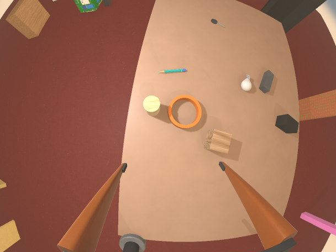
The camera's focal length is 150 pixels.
1. At what distance from the camera does the cube at <218, 141> appear? Give it in mm.
around 365 mm
2. In the tool frame, what's the up-or-down component of the offset to the pencil at <173, 70> from the tool axis? Give it in mm.
135 mm up
3. Q: lateral offset of the cylinder at <151, 105> from the end effector's fingertips. Give it in mm.
41 mm left
4. gripper to the bulb at <246, 83> move?? left right up down fwd back
Give it in mm.
251 mm right, 110 mm up, 283 mm forward
5. How far into the scene is the roll of tape at <192, 101>, counting from the camera? Give it in mm.
around 406 mm
6. For alignment with the roll of tape at <192, 101>, what lateral step should the arm take? Give it in mm.
70 mm right
7. Sideways, where's the cube at <218, 141> compared to the fingertips? Give it in mm.
129 mm right
